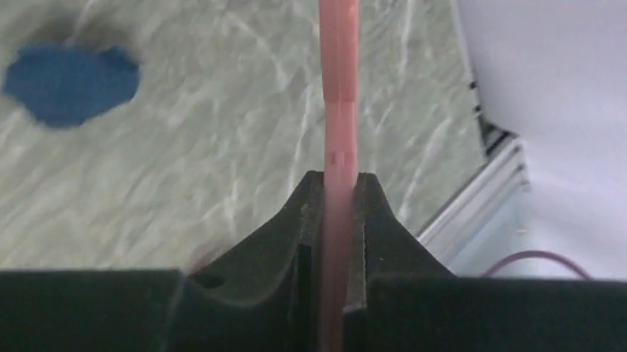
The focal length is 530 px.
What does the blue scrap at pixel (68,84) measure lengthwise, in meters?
It's 0.055 m long.
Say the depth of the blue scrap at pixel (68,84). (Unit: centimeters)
It's 22.7 cm away.
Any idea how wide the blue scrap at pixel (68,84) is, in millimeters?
About 37 mm across.
